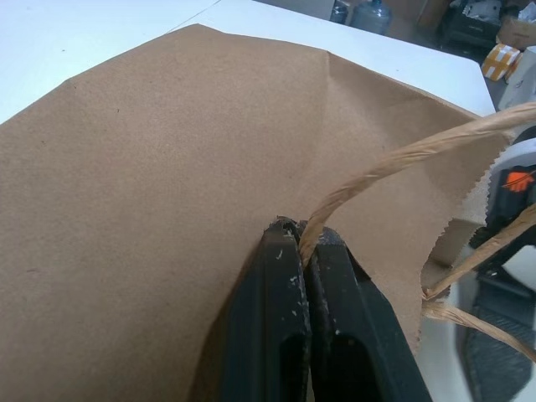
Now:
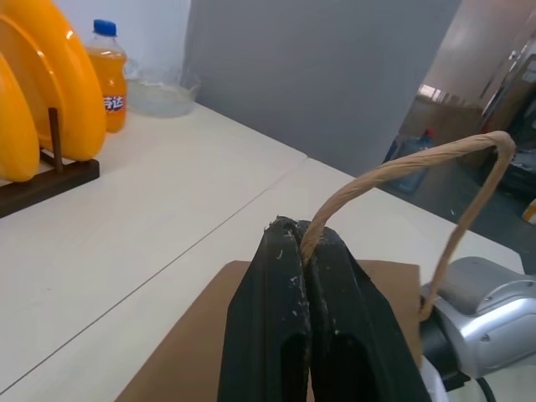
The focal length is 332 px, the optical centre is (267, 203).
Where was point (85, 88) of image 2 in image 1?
out of view
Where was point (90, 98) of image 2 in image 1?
out of view
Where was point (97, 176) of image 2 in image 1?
out of view
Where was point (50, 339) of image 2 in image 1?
out of view
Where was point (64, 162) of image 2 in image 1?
out of view
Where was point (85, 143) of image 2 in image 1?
out of view
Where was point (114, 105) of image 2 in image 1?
out of view
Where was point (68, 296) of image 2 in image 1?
out of view
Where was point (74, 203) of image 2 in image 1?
out of view
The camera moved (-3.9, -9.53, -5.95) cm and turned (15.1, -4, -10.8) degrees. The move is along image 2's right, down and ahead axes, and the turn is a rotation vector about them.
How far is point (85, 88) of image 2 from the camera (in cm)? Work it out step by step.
Same point in image 1: out of view, so can't triangulate
Depth by eye ~ 32.1 cm
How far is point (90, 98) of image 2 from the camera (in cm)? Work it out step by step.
Same point in image 1: out of view, so can't triangulate
Depth by eye ~ 32.8 cm
